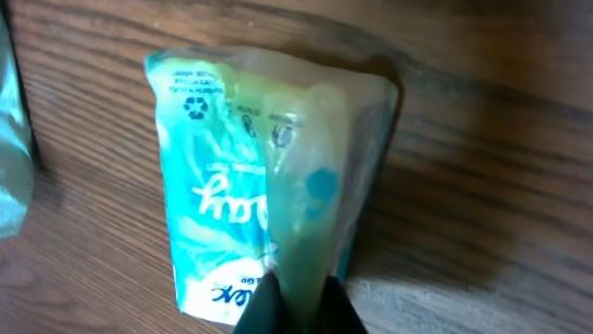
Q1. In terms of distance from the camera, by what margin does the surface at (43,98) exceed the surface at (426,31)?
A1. 70mm

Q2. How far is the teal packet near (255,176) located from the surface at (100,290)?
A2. 144mm

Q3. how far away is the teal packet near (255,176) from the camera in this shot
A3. 80mm

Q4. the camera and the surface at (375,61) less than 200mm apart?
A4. yes

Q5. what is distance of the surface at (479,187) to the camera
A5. 79mm

